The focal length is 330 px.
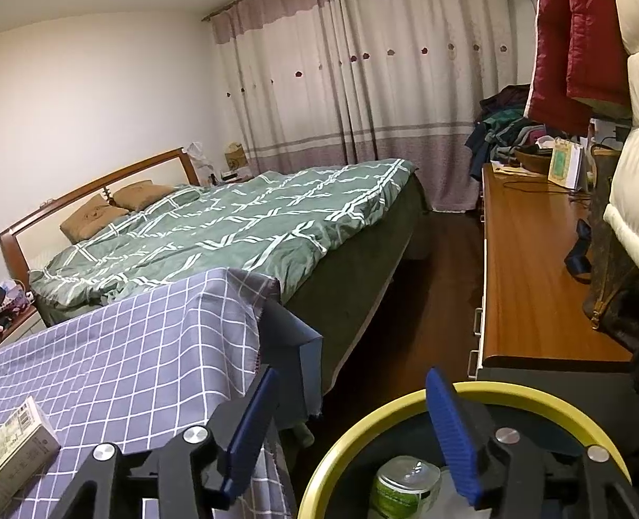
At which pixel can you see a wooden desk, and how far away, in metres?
(528, 274), 0.591 metres

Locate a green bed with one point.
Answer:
(248,222)

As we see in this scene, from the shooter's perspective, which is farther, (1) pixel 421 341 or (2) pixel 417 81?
(2) pixel 417 81

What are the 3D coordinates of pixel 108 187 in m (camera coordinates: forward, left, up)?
(2.222, 1.742, 0.628)

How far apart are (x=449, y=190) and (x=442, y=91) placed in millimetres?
875

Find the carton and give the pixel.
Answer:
[19, 454]

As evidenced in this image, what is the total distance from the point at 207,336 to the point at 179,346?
3.4 cm

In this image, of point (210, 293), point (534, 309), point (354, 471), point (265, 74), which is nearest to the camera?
point (354, 471)

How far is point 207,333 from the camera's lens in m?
0.293

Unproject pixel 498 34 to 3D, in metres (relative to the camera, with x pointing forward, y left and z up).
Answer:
(1.902, -1.390, 1.935)

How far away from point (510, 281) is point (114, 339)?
0.694 meters

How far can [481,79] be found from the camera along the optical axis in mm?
2162

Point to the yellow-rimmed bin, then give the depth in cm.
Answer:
(308, 496), 17.9 cm

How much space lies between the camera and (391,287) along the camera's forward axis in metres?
1.851

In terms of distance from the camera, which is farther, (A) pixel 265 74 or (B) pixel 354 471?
(A) pixel 265 74

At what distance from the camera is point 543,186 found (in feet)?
3.755

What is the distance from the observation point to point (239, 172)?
3397 millimetres

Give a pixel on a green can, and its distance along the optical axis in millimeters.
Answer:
(402, 501), 193 millimeters

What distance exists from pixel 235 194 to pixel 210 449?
205.8cm

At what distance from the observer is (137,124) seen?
8.046 ft

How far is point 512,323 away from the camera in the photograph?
0.474 meters

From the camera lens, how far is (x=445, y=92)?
2.299 metres
